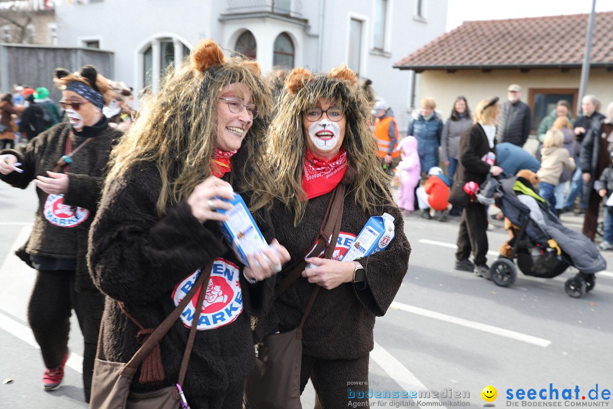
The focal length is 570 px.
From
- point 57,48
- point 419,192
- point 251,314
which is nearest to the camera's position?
point 251,314

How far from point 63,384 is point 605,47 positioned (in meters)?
15.5

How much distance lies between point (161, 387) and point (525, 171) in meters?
5.22

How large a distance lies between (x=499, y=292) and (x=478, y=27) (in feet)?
51.4

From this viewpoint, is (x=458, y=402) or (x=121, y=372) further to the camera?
(x=458, y=402)

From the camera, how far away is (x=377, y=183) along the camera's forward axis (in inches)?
98.3

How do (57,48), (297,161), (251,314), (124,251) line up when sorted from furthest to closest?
(57,48) → (297,161) → (251,314) → (124,251)

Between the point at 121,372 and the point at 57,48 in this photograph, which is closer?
the point at 121,372

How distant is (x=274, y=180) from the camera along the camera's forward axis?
2291 millimetres

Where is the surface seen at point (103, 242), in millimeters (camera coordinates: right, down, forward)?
(-622, 117, 1736)

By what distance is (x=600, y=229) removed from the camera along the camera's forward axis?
9102 mm

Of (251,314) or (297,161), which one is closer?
(251,314)

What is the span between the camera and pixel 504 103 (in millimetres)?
10430

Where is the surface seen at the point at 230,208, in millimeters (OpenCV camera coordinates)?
(-239, 12, 1777)

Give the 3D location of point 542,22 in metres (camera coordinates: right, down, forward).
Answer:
(7.58, -5.85, 18.27)

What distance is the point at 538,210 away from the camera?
5.85m

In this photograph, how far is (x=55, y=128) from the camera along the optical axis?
3.29 metres

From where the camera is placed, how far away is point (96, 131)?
3.20m

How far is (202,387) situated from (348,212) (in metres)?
0.95

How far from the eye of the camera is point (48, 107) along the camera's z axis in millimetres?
15430

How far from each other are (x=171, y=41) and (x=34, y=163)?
20.8 metres

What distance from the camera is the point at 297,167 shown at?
2455 millimetres

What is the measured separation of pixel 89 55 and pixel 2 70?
3.11m
